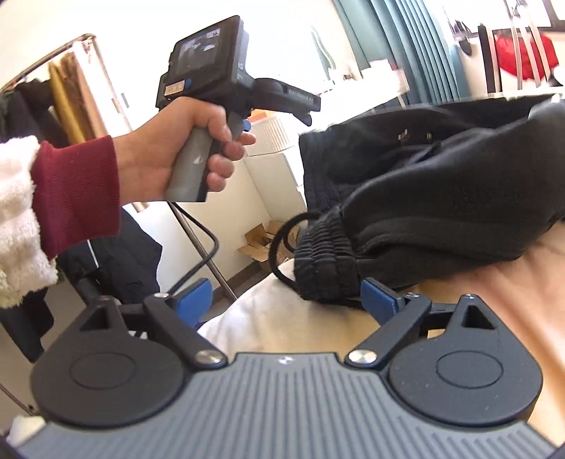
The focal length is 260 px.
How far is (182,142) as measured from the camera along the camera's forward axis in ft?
0.690

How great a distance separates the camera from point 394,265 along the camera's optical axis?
0.220 meters

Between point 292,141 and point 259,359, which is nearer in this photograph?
point 259,359

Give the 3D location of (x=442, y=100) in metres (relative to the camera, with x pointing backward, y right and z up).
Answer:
(-1.447, 1.063, 0.821)

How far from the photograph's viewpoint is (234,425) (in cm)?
3.8

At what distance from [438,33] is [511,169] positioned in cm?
170.1

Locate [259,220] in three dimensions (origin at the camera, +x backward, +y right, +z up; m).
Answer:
(-1.565, -0.173, -0.002)

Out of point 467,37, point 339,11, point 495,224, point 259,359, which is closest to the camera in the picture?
point 259,359

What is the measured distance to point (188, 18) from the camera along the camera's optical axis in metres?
1.092

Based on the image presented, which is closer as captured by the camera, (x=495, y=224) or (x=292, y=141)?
(x=495, y=224)

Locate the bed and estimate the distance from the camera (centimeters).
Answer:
[494, 300], 16.6 centimeters

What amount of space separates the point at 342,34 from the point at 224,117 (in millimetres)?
2075

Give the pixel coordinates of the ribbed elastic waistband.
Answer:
[325,258]

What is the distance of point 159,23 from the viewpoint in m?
1.013

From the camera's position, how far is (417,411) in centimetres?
3.8

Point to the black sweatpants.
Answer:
(441, 184)

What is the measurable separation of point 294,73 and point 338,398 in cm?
173.5

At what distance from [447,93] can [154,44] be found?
5.977ft

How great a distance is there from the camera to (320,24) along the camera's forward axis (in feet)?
5.105

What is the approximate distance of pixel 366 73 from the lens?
1547 mm
